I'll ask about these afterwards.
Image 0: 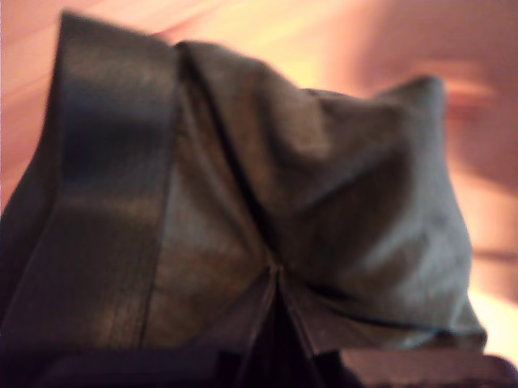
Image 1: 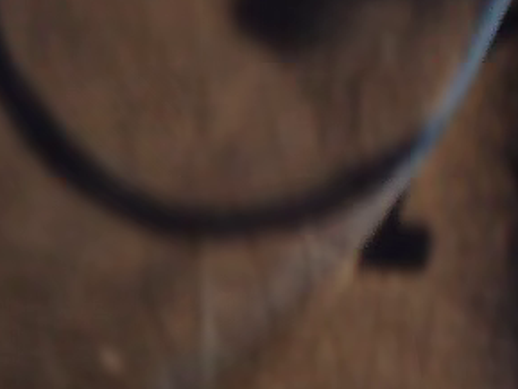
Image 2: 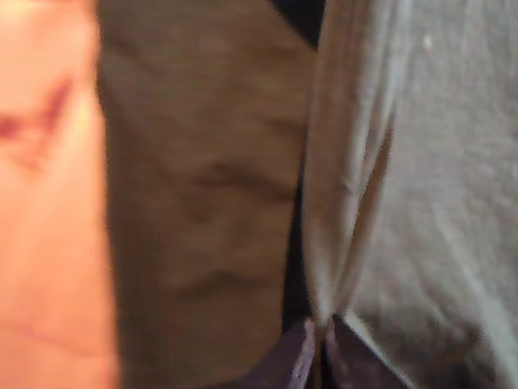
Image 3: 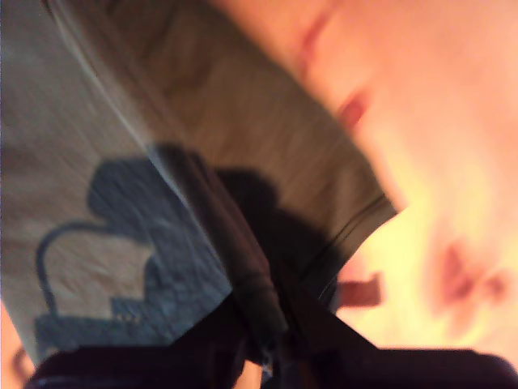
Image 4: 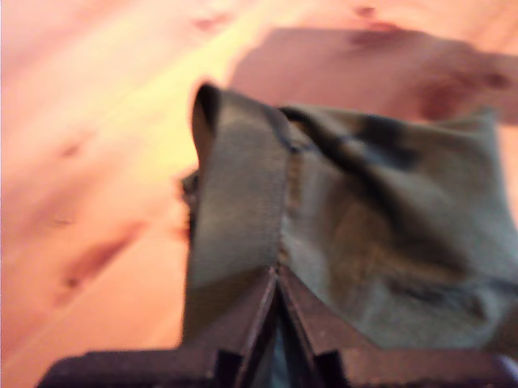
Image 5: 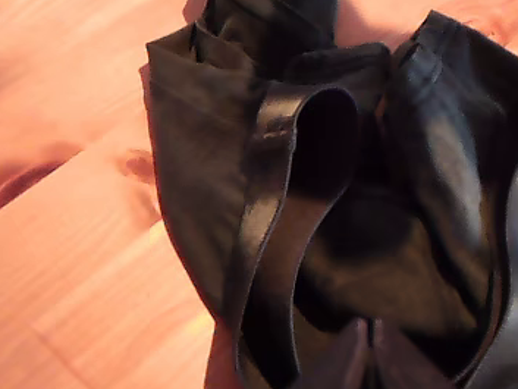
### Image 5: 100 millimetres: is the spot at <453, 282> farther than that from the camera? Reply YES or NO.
YES

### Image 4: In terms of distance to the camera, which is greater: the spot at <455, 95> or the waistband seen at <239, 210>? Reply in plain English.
Of the spot at <455, 95> and the waistband seen at <239, 210>, the one farther from the camera is the spot at <455, 95>.

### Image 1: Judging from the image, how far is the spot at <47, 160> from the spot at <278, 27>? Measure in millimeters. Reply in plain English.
The actual distance between the spot at <47, 160> and the spot at <278, 27> is close to 39 millimetres.

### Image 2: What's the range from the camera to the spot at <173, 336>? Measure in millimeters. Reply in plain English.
The spot at <173, 336> is at a depth of 245 millimetres.

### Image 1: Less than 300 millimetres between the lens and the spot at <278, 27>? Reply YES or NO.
YES

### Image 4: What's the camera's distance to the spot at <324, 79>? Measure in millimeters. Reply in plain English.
The spot at <324, 79> appears at a camera distance of 259 millimetres.

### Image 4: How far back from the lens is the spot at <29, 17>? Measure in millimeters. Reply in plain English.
The spot at <29, 17> appears at a camera distance of 348 millimetres.

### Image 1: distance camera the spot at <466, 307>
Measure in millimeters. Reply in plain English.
Measured from the camera, the spot at <466, 307> is 143 millimetres away.

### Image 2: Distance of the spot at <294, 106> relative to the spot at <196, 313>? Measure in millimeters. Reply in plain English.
The straight-line distance between the spot at <196, 313> and the spot at <294, 106> is 92 millimetres.

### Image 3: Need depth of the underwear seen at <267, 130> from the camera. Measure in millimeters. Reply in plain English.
The depth of the underwear seen at <267, 130> is 263 millimetres.

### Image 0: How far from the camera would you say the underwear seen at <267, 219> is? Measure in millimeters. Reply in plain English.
The estimated depth of the underwear seen at <267, 219> from the camera is 148 millimetres.

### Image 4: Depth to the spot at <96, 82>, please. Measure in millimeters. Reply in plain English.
The camera is separated from the spot at <96, 82> by 285 millimetres.

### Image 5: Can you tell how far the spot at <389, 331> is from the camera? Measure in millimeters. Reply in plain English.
The distance between the camera and the spot at <389, 331> comes out to 121 millimetres.

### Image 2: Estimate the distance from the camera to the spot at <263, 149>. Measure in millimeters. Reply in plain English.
The spot at <263, 149> sits 250 millimetres from the camera.

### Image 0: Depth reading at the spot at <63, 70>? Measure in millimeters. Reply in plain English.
The photo places the spot at <63, 70> at a depth of 178 millimetres.

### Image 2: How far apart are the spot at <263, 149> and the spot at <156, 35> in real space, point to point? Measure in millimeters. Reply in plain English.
The distance separating the spot at <263, 149> and the spot at <156, 35> is roughly 66 millimetres.

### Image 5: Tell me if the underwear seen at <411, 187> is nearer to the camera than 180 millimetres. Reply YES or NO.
NO

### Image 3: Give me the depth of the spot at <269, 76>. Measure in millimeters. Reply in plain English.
The spot at <269, 76> lies at roughly 273 millimetres from the camera.

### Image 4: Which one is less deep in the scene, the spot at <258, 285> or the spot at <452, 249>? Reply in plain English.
Measured from the camera, the closer of the spot at <258, 285> and the spot at <452, 249> is the spot at <258, 285>.

